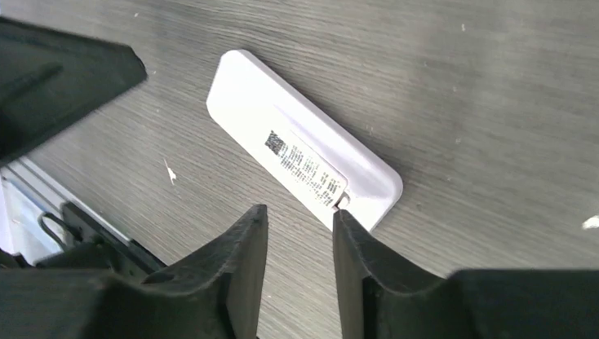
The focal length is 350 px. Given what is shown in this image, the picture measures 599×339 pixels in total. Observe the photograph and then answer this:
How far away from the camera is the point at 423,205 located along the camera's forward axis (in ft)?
0.586

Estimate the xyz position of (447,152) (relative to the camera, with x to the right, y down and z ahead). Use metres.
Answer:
(0.070, -0.008, 0.166)

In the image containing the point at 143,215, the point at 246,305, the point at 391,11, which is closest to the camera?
the point at 246,305

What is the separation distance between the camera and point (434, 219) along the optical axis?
0.580ft

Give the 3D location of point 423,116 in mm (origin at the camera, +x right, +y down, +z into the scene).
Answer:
(59, -26, 168)

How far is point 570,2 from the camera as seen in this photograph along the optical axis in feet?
0.421

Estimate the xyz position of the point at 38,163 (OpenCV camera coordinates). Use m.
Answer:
(-0.343, -0.008, 0.467)

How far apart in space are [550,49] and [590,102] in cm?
2.5

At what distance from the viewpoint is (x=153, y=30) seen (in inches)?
10.60

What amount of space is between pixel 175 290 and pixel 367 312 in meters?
0.038

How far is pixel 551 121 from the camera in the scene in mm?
139

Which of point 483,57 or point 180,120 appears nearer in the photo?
point 483,57

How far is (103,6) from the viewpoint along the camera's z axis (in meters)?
0.300

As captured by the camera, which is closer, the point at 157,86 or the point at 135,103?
the point at 157,86

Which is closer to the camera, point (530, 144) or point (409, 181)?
point (530, 144)

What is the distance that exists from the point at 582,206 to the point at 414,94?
3.31 inches

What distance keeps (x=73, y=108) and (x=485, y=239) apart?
0.204m

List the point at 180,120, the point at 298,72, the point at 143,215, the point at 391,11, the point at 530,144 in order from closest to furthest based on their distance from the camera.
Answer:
the point at 530,144, the point at 391,11, the point at 298,72, the point at 180,120, the point at 143,215

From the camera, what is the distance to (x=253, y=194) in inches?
9.77

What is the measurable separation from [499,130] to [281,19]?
129 mm

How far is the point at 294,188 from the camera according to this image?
200 millimetres

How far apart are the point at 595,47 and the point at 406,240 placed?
0.115m

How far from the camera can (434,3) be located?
0.507 ft
